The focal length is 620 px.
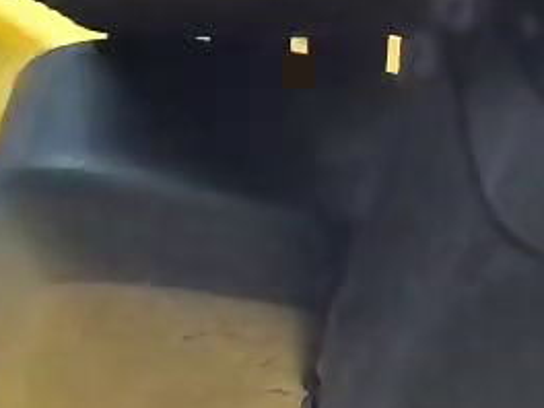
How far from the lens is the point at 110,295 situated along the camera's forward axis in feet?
0.285

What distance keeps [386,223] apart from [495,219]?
0.014m

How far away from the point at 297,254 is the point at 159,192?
19mm

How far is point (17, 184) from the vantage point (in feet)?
0.269

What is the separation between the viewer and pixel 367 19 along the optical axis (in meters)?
0.065

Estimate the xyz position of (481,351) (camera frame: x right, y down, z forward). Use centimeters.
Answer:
(2.2, 1.6, 6.6)

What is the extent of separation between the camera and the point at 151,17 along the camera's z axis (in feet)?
0.248

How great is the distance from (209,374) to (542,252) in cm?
5.2

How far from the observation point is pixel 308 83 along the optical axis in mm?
85

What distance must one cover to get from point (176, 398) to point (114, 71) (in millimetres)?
49

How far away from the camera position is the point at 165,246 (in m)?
0.081

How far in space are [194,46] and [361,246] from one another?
38 millimetres

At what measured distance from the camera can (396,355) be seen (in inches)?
2.74

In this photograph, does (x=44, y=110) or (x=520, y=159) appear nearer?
(x=520, y=159)

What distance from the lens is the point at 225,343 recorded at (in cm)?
8.8

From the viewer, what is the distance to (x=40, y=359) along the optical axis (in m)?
0.099

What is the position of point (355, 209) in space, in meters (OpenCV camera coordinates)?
(0.011, 0.001, 0.078)

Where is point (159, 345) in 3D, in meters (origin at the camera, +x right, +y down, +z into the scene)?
(-0.016, 0.020, 0.091)
